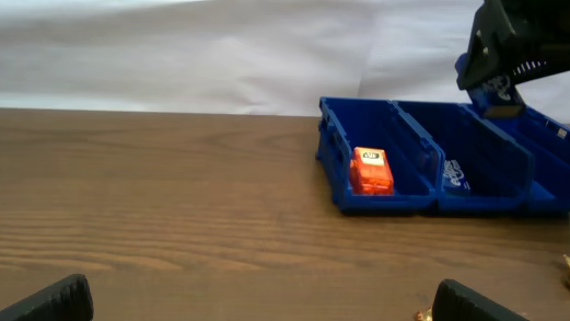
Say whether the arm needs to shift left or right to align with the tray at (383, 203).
Right.
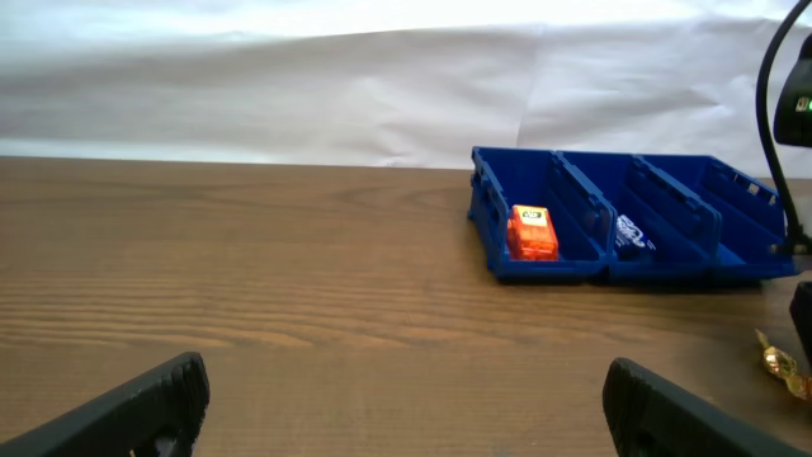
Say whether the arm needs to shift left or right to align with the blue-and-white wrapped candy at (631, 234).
Right.
